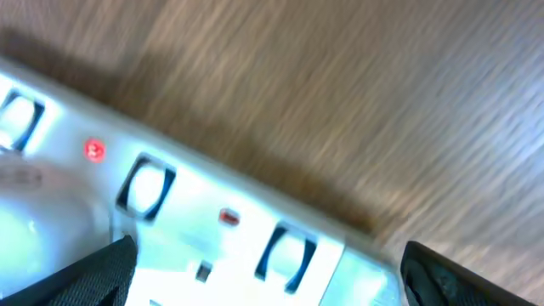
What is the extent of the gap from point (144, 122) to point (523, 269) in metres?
0.16

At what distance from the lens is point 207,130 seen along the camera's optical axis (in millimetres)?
112

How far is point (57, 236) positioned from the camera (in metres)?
0.07

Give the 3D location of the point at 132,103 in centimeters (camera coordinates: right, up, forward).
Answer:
(-5.7, 2.1, 11.5)

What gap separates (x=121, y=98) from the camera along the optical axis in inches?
4.53

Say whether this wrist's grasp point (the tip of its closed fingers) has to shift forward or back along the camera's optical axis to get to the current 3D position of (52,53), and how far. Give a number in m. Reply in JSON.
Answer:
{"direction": "forward", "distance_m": 0.021}

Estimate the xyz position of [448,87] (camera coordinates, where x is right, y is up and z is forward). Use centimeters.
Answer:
(6.2, 2.2, 9.4)

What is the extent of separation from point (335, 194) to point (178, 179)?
0.195 ft

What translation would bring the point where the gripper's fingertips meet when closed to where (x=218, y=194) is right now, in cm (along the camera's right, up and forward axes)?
(-1.7, 2.0, 0.1)

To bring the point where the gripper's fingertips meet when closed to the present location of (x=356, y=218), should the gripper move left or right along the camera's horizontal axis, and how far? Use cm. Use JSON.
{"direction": "right", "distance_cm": 3.5}

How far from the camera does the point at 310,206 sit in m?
0.11

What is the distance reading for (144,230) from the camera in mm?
95

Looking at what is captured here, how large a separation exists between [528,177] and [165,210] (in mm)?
127

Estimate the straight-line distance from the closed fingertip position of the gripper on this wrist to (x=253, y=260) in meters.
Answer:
0.006

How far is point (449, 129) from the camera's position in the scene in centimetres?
9.7

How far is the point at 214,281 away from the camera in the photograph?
95 mm

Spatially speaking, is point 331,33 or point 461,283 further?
point 331,33

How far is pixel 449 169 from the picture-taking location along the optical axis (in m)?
0.10

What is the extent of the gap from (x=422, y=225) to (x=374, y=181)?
0.084ft

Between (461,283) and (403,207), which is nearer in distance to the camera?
(461,283)

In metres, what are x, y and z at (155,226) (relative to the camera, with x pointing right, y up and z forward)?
(-0.039, -0.026, 0.095)

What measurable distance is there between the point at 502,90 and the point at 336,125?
5.6 centimetres

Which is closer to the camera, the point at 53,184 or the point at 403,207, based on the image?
the point at 53,184

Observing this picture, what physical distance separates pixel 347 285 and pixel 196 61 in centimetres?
9.8

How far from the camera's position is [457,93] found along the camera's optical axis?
9.4cm
